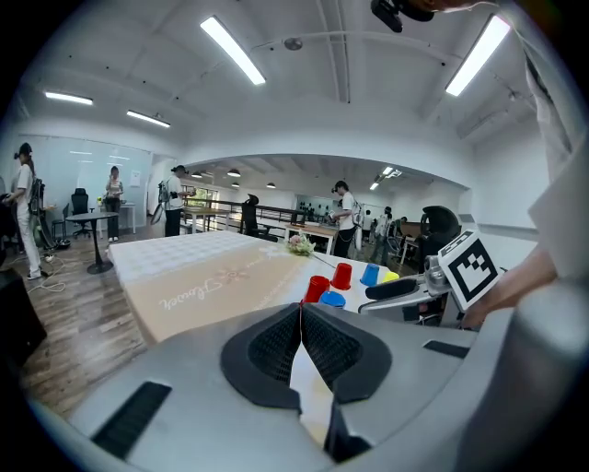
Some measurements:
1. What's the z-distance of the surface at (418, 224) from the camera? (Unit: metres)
About 3.570 metres from the camera.
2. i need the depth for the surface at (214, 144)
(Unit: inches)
Looks like 118.8 inches.
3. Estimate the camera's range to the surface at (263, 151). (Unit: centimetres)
Its depth is about 264.8 centimetres.
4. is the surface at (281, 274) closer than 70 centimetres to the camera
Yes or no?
yes
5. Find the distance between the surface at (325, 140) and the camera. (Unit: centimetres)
Depth: 224.2 centimetres.
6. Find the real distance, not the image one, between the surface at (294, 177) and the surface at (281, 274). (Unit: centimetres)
Looks like 449.1 centimetres.
